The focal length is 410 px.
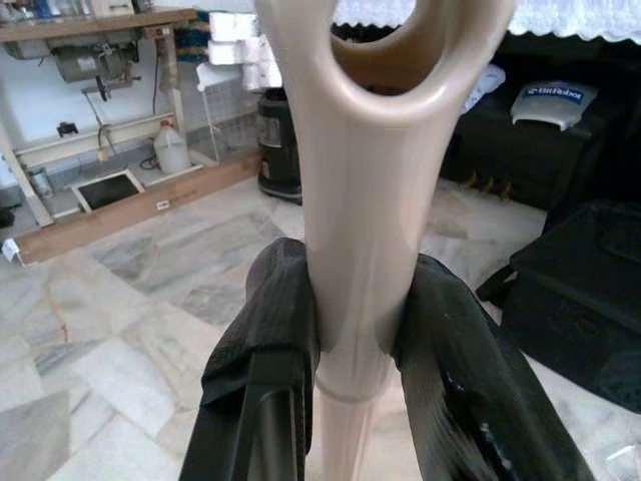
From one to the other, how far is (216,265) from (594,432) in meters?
1.07

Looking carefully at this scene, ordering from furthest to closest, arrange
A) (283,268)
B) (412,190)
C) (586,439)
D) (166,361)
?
(166,361), (586,439), (283,268), (412,190)

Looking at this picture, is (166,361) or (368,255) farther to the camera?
(166,361)

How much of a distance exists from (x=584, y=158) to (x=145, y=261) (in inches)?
52.45

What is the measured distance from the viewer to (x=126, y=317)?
1.15 meters

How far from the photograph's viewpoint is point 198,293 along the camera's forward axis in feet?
3.95

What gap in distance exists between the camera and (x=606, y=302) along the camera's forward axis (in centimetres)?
79.9

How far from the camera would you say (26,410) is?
0.92 metres

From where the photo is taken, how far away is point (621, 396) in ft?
2.76

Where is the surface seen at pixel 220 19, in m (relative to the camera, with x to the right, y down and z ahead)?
(-0.394, -0.825, 1.498)

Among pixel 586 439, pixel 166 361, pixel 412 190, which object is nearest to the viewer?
pixel 412 190

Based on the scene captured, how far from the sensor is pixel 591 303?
0.80 meters

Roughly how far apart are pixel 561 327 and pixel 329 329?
0.95 m

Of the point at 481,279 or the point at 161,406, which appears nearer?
the point at 161,406

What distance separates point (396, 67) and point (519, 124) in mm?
1110

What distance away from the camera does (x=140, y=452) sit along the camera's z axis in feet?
2.72

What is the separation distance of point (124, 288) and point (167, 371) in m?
0.40

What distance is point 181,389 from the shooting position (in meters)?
0.94

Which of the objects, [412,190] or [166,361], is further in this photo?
[166,361]

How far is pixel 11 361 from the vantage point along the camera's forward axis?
104.2 cm

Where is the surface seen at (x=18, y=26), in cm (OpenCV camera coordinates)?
(-95.7, -66.3, 124.4)

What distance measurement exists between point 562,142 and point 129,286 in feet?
4.21

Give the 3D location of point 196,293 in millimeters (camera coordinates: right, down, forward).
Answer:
(-387, 160, 1206)
